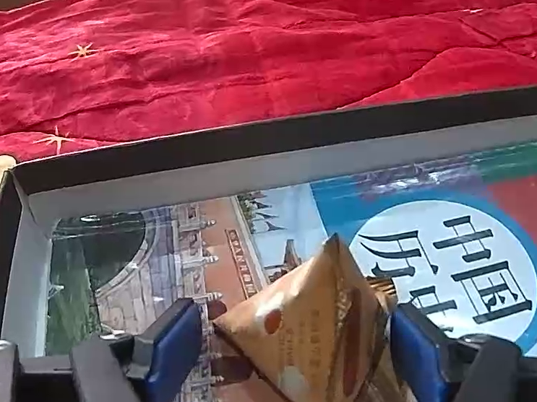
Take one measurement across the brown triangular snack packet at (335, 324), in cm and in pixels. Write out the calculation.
Actual size ≈ 3.8 cm
Opposite edges: (269, 385), (374, 289)
Size in the image = √((374 − 269)² + (385 − 289)²) = 142 px
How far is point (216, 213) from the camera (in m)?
0.211
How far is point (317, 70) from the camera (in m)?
0.311
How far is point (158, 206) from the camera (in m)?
0.211
